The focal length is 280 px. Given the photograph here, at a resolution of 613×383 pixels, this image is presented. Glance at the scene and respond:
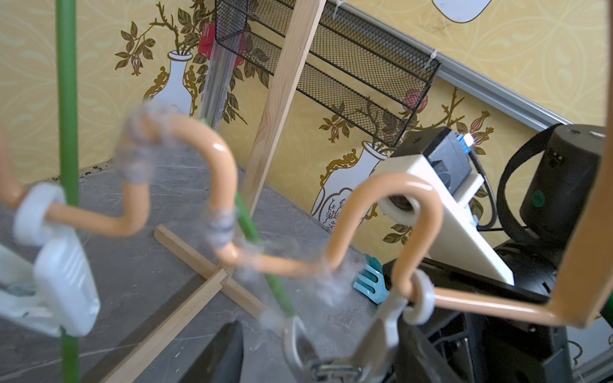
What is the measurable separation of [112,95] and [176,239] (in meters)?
0.285

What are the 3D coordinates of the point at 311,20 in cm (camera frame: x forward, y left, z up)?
(25.4, -0.5, 14.8)

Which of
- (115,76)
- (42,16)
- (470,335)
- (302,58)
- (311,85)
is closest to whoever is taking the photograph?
(470,335)

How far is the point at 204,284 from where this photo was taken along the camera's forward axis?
41.1 centimetres

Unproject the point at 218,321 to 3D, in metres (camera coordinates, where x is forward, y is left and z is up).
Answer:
(0.422, 0.127, -0.176)

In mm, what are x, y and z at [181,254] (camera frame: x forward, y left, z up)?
(467, 201, -94)

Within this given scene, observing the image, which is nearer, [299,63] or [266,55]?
[299,63]

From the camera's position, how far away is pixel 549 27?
0.437 meters

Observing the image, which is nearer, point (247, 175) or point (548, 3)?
point (247, 175)

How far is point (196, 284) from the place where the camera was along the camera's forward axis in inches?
17.71

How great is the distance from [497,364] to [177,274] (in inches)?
16.87

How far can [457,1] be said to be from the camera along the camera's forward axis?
47.6cm

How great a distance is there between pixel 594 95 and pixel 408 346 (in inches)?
23.71

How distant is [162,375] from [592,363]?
2.682 feet

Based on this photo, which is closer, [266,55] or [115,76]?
[115,76]

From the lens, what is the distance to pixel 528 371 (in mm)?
129

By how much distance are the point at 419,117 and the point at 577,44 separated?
0.257 meters

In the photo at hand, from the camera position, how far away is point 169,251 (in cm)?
47.3

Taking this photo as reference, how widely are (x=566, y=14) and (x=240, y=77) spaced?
0.647m

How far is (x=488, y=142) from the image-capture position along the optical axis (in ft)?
1.740

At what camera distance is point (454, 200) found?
0.140m

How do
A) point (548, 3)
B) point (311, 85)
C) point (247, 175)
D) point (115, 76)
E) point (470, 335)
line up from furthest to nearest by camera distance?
point (311, 85)
point (115, 76)
point (548, 3)
point (247, 175)
point (470, 335)

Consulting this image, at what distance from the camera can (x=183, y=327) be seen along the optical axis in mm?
398
